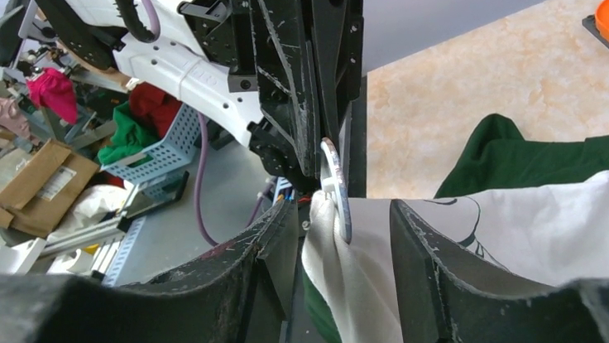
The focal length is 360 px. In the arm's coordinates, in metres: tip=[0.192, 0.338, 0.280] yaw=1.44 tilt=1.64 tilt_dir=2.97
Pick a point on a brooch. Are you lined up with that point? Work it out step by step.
Brooch: pixel (335, 181)
Going straight down, the gripper lands at: (341, 206)
Offset right in the picture ≈ 0.005 m
Offset up in the picture ≈ 0.001 m
Picture right, in the arm's axes = (cos(yaw), sin(yaw)) = (cos(1.44), sin(1.44)) = (0.130, 0.991)
Picture up, in the arm's axes = (-sin(yaw), cos(yaw)) = (-0.991, 0.130)
Move = offset right · picture right + offset up · picture up = 0.005 · (0.130, 0.991) + 0.001 · (-0.991, 0.130) = (0.000, 0.005) m
Goal = tip + move = (0.192, 0.338) + (0.000, 0.005) = (0.192, 0.343) m
Distance to move = √(0.000² + 0.005²) = 0.005 m
Lined up (within 0.02 m)? 0.005 < 0.02, so yes
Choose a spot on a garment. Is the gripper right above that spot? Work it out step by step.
Garment: pixel (529, 230)
Going straight down, the gripper lands at: (341, 206)
Offset right in the picture ≈ 0.087 m
Offset up in the picture ≈ 0.103 m, after correcting for the viewing angle (in raw pixels, the point is below the landing spot)
Picture right, in the arm's axes = (cos(yaw), sin(yaw)) = (cos(1.44), sin(1.44)) = (0.130, 0.991)
Picture up, in the arm's axes = (-sin(yaw), cos(yaw)) = (-0.991, 0.130)
Move = offset right · picture right + offset up · picture up = 0.087 · (0.130, 0.991) + 0.103 · (-0.991, 0.130) = (-0.091, 0.100) m
Goal = tip + move = (0.192, 0.338) + (-0.091, 0.100) = (0.101, 0.438) m
Distance to move = √((-0.091)² + 0.100²) = 0.135 m
Lined up (within 0.02 m)? 0.135 ≥ 0.02, so no
